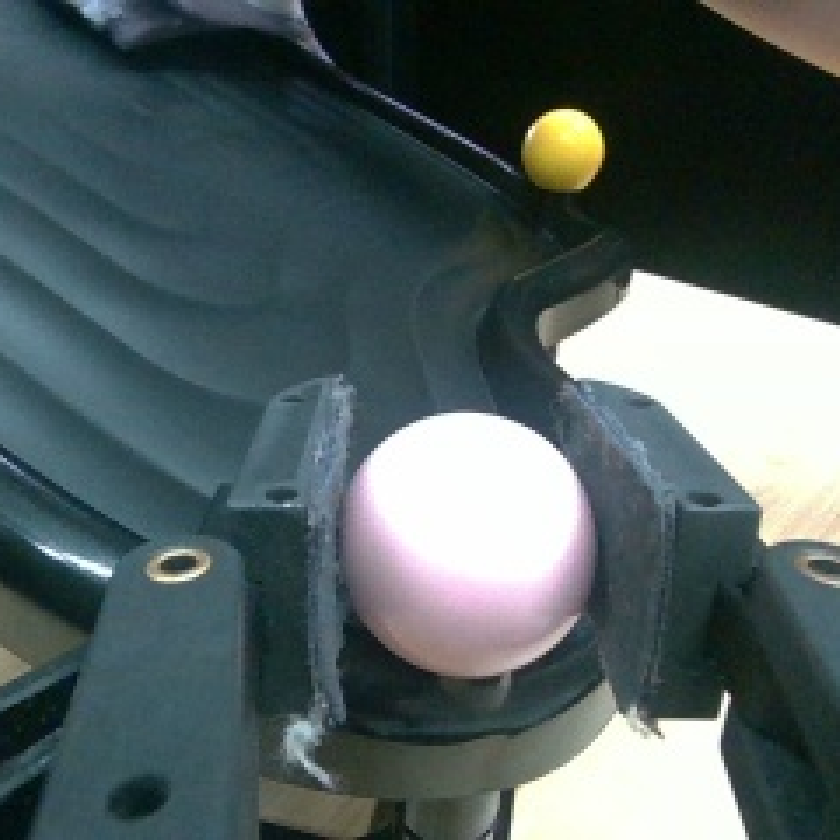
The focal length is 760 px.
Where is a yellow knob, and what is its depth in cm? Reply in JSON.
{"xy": [561, 148], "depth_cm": 29.5}
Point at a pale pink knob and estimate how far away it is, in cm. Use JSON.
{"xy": [470, 540], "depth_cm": 8.7}
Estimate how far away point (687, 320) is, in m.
0.485
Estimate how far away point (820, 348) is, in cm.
45.2
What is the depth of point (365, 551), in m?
0.090
